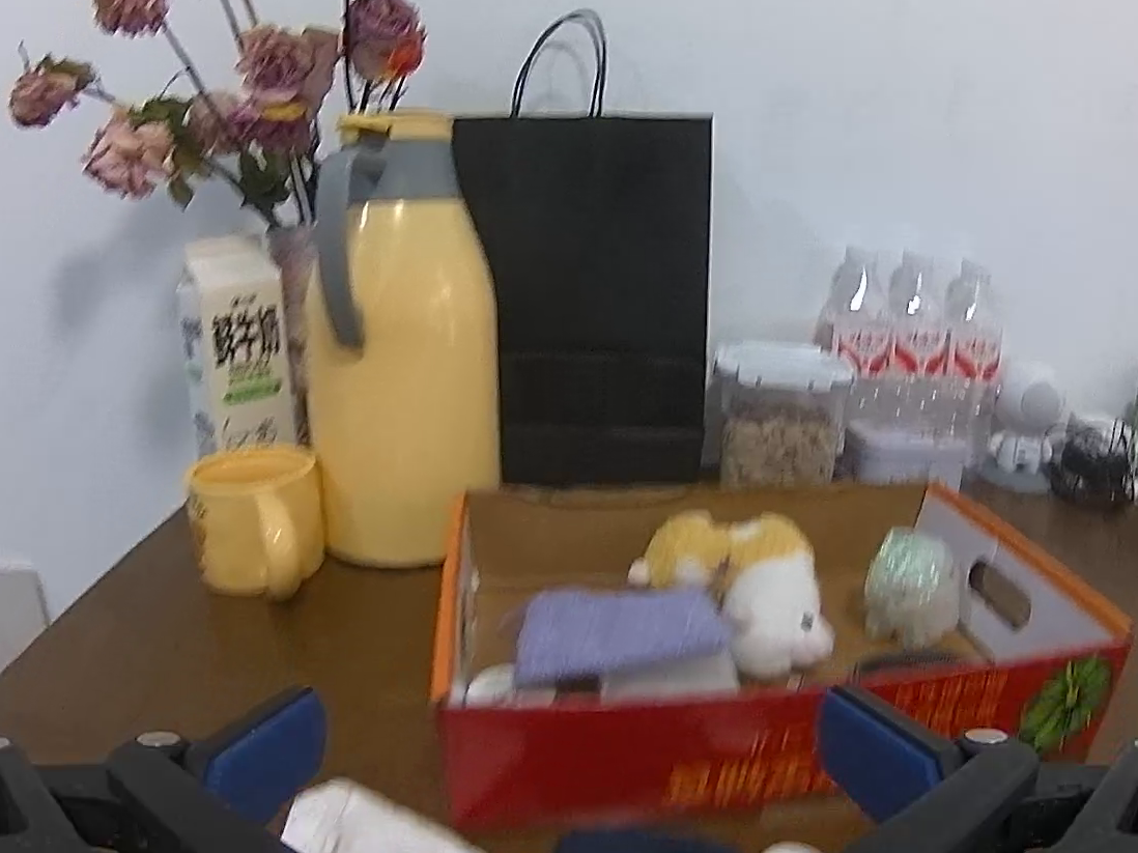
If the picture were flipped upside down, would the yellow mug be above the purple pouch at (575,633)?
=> No
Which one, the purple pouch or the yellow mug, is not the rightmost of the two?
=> The yellow mug
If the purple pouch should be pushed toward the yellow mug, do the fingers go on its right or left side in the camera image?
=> Right
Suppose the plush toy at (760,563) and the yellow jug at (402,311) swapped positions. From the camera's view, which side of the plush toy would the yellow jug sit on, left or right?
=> Right
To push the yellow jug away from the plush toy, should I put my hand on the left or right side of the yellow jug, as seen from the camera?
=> Right
